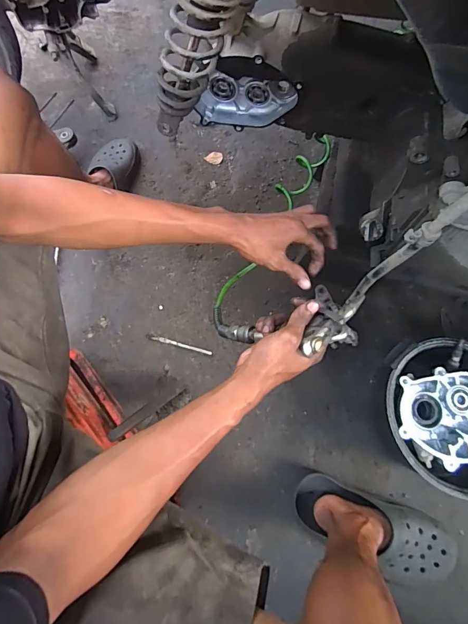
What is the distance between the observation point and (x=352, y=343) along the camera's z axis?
0.771 meters

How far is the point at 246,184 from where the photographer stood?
3.042 ft

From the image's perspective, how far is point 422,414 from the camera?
0.717m

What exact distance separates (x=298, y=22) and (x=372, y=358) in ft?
2.143

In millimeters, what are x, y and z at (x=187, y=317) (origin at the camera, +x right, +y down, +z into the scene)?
(-104, -5, 853)

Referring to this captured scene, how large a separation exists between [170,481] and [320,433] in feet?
1.572

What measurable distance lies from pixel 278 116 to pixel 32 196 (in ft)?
1.422

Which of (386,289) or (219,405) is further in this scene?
(386,289)

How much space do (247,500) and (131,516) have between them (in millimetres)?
458

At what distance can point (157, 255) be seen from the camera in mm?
888

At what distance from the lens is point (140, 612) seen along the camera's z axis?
1.149 ft

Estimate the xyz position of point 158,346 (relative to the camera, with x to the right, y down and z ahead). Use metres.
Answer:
(-0.164, 0.056, 0.840)

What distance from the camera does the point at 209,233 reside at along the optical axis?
422mm

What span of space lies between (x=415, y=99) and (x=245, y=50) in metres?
0.262

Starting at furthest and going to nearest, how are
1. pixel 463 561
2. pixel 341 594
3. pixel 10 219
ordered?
pixel 463 561, pixel 341 594, pixel 10 219

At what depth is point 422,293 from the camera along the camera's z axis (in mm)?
847

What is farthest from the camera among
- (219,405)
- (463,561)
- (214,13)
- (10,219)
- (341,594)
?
(463,561)

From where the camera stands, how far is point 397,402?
2.223ft

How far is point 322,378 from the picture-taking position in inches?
32.22

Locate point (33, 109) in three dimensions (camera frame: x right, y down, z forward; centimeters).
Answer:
(-28.8, -29.6, 48.7)

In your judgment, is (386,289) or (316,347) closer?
(316,347)

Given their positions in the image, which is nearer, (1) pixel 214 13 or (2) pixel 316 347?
(1) pixel 214 13

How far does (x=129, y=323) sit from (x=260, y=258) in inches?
19.43
